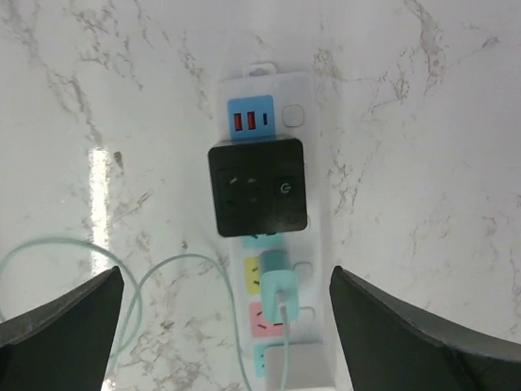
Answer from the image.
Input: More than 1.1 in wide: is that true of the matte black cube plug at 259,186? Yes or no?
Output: Yes.
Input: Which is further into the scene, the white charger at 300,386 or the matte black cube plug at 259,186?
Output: The white charger.
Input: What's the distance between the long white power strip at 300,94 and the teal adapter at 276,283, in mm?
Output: Around 152 mm.
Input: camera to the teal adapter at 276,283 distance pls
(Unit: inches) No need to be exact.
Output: Around 11 in.
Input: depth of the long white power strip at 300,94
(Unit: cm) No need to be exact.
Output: Around 30 cm.
